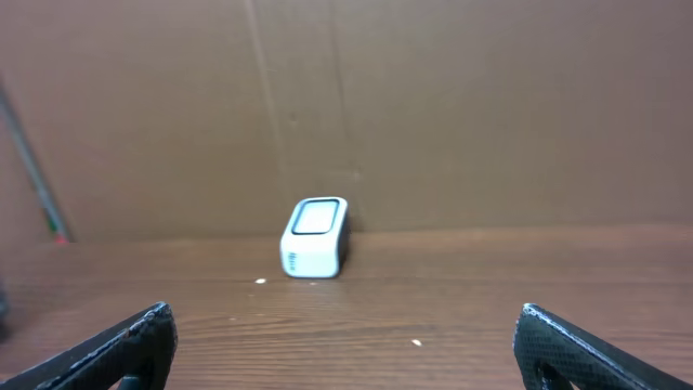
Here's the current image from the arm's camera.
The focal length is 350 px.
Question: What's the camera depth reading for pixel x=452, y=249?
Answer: Approximately 55.8 centimeters.

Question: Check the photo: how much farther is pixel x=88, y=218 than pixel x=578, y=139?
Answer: Approximately 34.5 centimeters.

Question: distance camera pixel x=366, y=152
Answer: Approximately 62.8 centimeters.

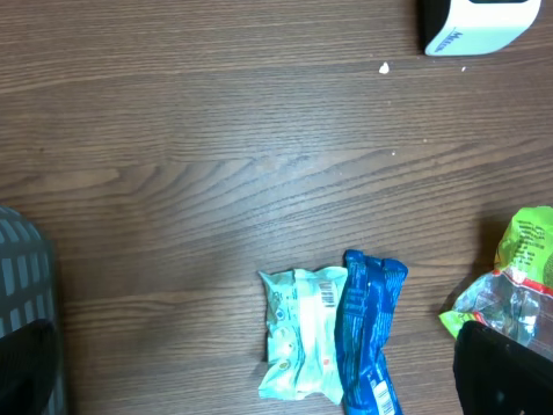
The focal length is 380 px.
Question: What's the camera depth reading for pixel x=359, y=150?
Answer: Approximately 39.6 centimeters.

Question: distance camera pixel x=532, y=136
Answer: Approximately 43.0 centimeters.

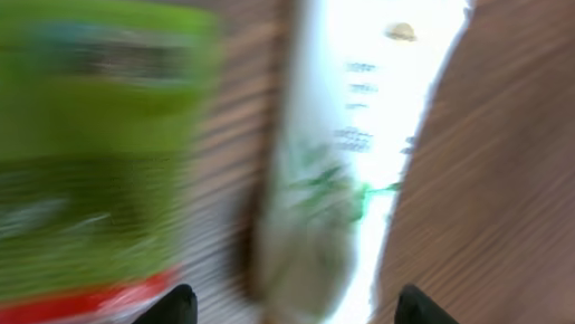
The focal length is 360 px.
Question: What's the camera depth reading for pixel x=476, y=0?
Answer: Approximately 16.5 centimeters.

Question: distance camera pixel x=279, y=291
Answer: Approximately 13.8 centimeters.

